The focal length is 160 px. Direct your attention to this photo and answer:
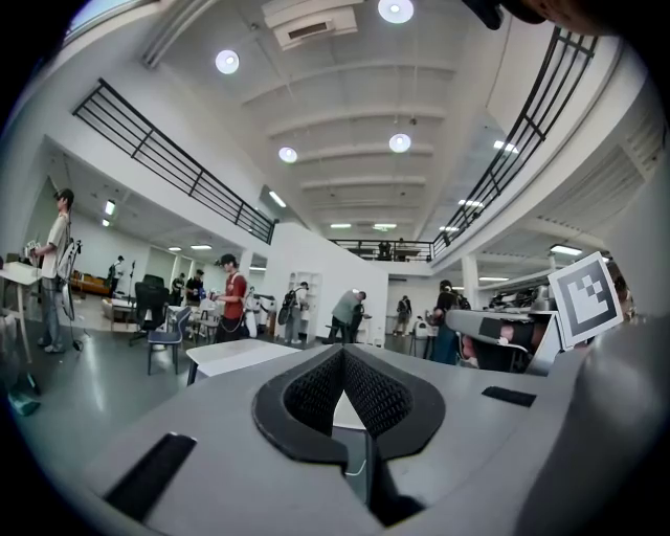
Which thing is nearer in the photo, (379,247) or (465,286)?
(465,286)

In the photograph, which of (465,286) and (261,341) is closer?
(261,341)

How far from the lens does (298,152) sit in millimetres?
5125

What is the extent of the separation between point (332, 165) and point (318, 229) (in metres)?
4.062

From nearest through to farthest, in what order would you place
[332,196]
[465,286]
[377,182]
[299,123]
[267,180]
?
[465,286] → [299,123] → [267,180] → [377,182] → [332,196]

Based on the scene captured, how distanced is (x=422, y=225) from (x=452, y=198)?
1819mm

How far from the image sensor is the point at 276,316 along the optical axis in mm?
4116

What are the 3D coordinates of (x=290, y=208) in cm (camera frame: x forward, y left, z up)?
(655.9, 213.8, 257.4)

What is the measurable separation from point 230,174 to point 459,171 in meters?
6.578

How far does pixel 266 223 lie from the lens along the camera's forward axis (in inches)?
221.70

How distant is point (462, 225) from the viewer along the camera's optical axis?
3.690 metres

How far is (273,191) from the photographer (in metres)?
5.348

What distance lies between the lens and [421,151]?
14.521ft

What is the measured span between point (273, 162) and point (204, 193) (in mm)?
3034

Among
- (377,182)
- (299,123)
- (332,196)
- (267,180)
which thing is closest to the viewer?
(299,123)

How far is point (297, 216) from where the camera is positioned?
715.2cm

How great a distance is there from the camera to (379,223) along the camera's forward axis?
863.0 cm

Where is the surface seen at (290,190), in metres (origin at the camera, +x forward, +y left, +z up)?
(6.213, 2.078, 3.308)

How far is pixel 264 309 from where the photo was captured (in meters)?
4.066

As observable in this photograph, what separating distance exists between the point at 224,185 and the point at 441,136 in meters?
6.397

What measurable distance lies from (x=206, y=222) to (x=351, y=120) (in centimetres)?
495.8

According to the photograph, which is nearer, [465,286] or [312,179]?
[465,286]

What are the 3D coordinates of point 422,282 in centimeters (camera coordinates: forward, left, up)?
(596.9, -336.9, -60.4)
